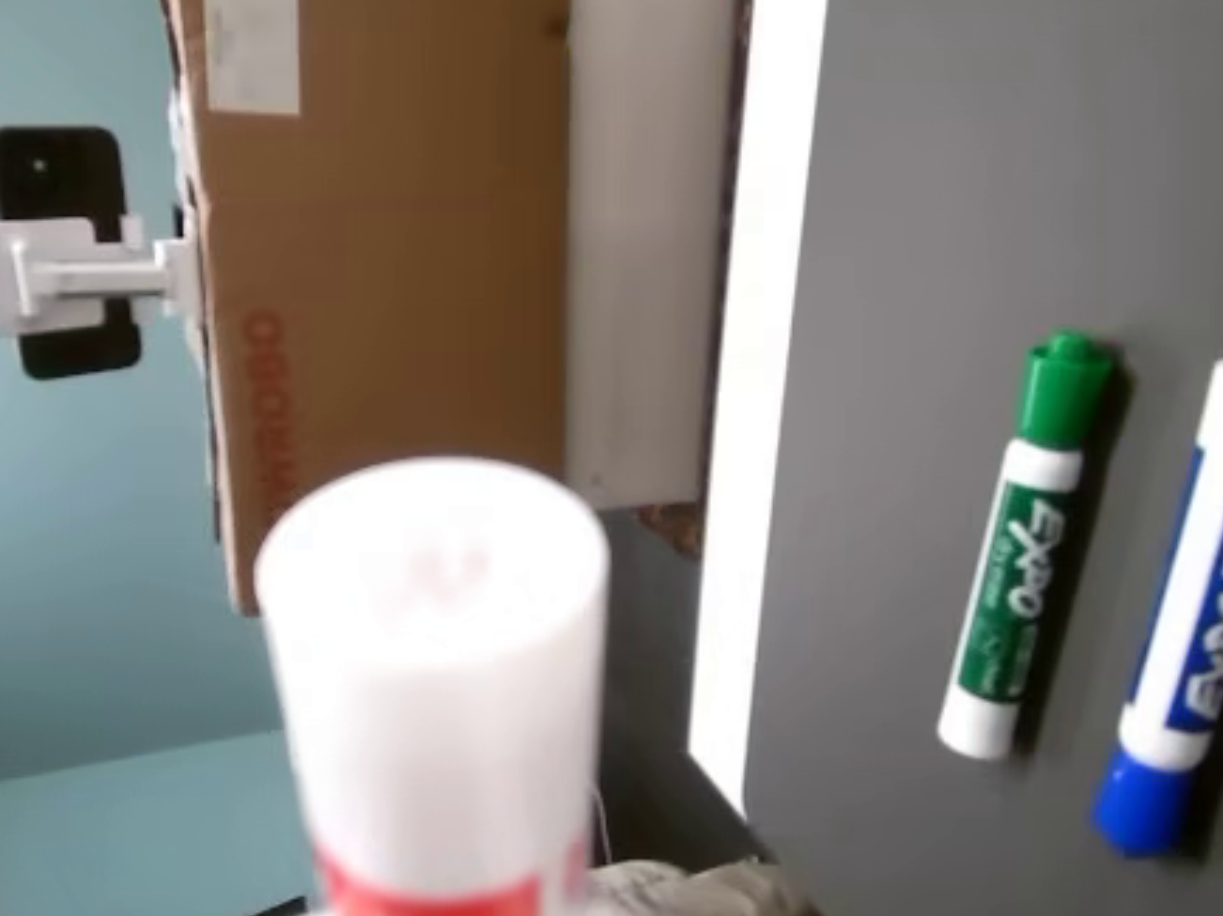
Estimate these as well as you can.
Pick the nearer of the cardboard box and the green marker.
The green marker
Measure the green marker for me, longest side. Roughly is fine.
0.12 m
